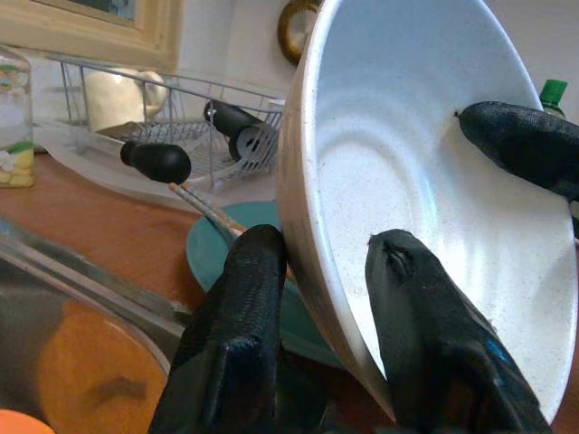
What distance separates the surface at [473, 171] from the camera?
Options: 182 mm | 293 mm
182 mm
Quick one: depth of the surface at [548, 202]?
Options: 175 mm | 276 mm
175 mm
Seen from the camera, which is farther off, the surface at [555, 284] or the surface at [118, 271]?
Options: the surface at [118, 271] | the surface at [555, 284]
the surface at [118, 271]
